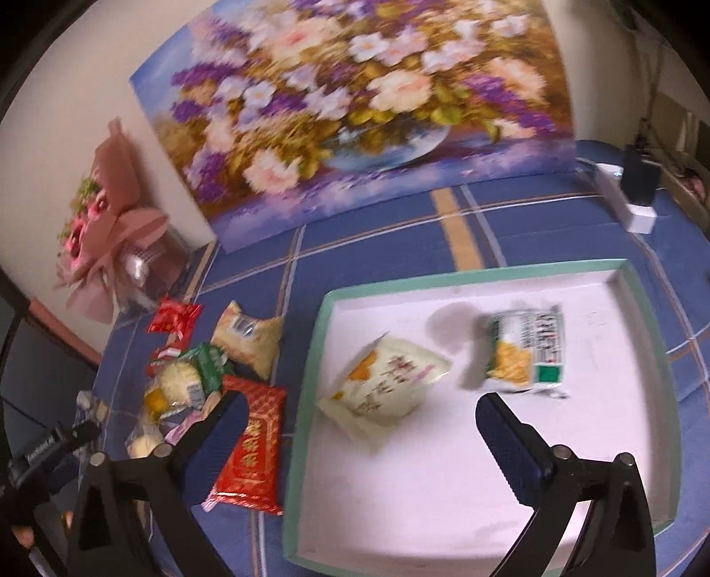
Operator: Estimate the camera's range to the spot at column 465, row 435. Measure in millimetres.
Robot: 170 mm
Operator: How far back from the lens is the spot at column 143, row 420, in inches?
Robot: 9.3 in
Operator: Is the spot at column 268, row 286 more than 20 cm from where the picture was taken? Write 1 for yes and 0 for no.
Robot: 1
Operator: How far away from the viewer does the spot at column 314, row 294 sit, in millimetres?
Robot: 306 mm
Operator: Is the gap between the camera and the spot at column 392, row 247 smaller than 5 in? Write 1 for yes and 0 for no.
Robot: 0
